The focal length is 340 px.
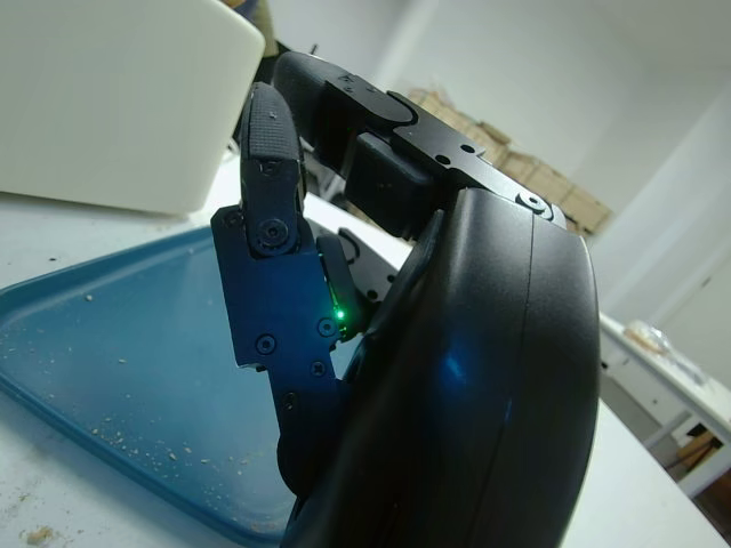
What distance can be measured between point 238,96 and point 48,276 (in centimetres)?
18.4

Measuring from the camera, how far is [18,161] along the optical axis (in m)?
0.19

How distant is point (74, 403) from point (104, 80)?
17.7cm

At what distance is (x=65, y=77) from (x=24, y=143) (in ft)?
0.14

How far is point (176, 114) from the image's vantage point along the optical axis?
237mm

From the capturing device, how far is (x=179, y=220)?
0.965 ft

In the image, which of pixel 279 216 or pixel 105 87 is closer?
pixel 279 216

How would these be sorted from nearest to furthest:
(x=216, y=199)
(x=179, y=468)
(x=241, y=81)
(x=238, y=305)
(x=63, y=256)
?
1. (x=238, y=305)
2. (x=179, y=468)
3. (x=63, y=256)
4. (x=241, y=81)
5. (x=216, y=199)

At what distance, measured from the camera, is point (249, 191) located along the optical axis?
0.248 ft

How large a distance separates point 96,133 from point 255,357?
0.713ft

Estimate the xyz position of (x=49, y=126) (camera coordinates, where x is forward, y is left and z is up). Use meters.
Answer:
(0.189, 0.171, 0.081)

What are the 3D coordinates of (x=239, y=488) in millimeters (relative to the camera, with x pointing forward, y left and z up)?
(133, 45, -84)

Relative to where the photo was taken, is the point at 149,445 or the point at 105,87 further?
the point at 105,87

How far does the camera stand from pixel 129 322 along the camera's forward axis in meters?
0.17

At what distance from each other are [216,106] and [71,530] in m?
0.26

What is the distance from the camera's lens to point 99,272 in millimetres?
180

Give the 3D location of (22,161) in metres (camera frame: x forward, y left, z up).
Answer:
(0.189, 0.188, 0.061)

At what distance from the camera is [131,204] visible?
0.25m

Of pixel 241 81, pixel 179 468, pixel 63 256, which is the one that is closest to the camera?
pixel 179 468

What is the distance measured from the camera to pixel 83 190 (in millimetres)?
222

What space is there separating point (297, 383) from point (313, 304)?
0.02 meters

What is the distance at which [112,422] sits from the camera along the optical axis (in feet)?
0.42
